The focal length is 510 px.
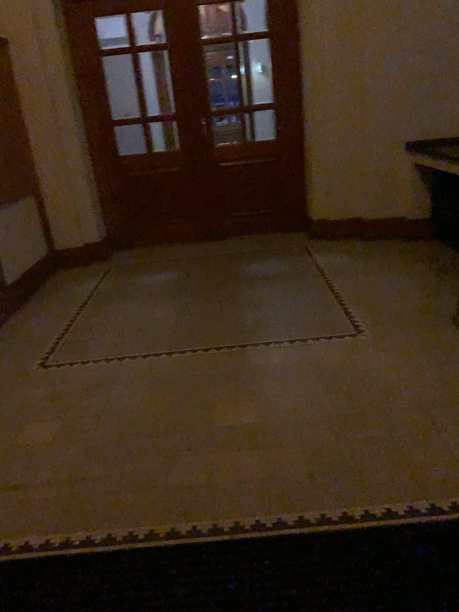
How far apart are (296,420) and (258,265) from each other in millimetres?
2610

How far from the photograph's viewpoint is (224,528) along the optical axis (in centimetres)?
187

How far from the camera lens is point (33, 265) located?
4.74 meters

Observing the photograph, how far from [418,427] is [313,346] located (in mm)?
975

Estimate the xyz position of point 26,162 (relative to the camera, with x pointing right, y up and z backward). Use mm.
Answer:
(-1871, 1265, -4715)

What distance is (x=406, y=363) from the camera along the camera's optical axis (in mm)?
2865

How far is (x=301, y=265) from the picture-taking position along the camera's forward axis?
4773mm

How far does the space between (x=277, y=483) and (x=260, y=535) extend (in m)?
0.28

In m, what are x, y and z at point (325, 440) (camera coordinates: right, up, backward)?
(0.44, -0.64, -2.31)

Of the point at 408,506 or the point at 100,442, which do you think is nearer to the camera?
the point at 408,506

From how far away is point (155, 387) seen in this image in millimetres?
2902

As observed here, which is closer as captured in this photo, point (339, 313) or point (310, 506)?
point (310, 506)

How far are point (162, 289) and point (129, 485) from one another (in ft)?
8.33

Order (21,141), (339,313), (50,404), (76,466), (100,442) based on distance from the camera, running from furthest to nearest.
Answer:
(21,141), (339,313), (50,404), (100,442), (76,466)

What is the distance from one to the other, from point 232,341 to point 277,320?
1.43 feet

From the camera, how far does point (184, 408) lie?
105 inches

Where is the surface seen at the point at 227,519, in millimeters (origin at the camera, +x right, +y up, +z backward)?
(-5, -824, -1913)

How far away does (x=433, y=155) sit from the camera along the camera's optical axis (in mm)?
4684

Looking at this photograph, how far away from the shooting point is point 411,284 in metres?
4.00

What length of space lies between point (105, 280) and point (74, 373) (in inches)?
75.9

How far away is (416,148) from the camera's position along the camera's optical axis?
485 centimetres

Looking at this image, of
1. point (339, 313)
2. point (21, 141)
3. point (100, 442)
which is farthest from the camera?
point (21, 141)

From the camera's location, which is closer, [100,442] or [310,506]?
[310,506]
